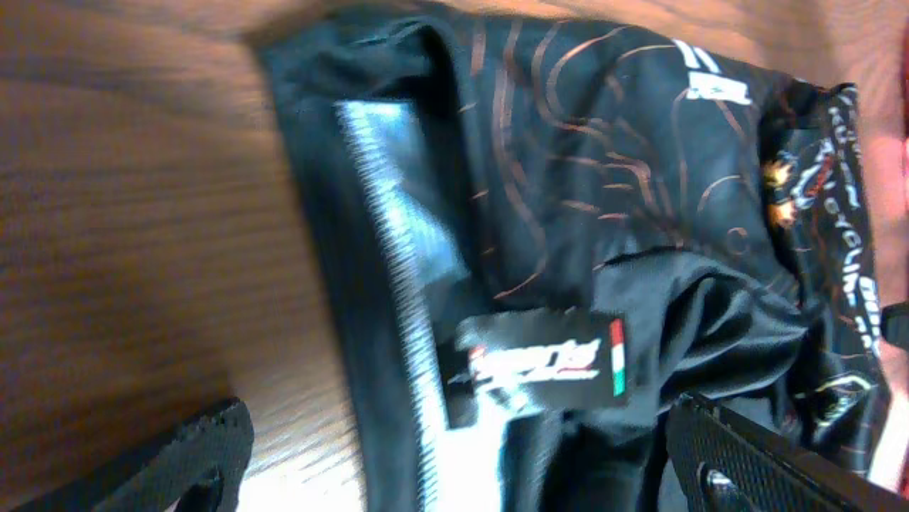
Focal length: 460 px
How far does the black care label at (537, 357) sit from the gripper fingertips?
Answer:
3.7 cm.
